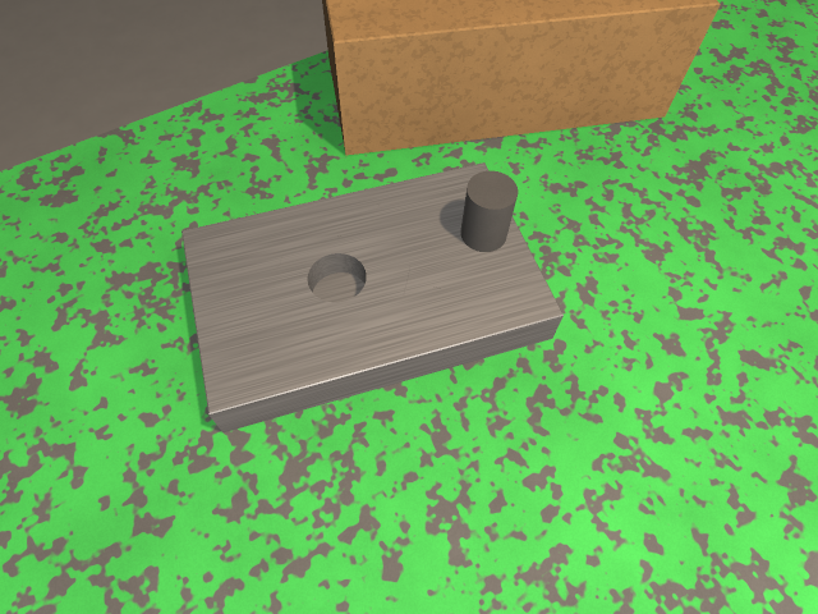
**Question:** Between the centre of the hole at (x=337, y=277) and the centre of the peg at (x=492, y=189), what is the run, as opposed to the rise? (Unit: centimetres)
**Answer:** 7.4

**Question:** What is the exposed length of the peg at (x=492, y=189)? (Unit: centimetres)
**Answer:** 3.1

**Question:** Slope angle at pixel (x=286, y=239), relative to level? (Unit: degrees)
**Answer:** 0

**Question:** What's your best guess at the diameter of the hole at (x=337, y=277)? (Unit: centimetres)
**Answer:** 2.7

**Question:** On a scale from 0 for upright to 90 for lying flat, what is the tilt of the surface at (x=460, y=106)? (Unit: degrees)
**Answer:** 0

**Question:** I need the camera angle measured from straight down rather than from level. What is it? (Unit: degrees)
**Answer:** 31

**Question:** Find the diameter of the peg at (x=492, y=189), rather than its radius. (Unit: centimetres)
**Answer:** 2.2

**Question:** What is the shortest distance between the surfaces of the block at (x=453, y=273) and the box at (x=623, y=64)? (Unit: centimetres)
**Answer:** 3.9

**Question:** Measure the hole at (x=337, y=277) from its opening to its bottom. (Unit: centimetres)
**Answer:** 1.6

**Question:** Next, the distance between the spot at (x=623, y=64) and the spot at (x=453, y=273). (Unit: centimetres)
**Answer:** 15.8

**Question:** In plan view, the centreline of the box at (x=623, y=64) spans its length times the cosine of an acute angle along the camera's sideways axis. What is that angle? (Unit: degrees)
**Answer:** 10

